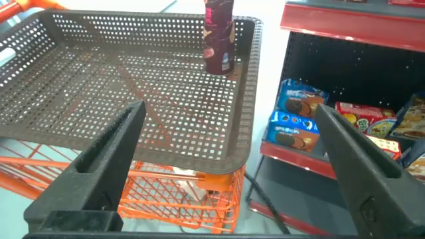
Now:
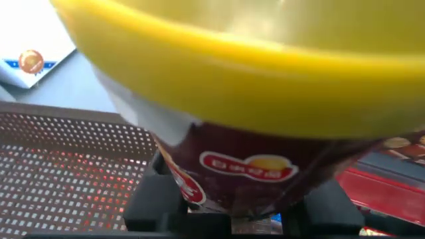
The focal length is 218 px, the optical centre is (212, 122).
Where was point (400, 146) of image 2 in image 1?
out of view
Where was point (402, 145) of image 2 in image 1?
out of view
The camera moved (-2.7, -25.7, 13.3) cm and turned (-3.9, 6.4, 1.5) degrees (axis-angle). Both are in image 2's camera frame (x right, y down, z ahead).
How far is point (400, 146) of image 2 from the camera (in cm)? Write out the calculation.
In image 1: out of view, so can't triangulate
Estimated depth ≈ 21.1 cm
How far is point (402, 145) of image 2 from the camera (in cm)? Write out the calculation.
In image 1: out of view, so can't triangulate
Estimated depth ≈ 20.9 cm
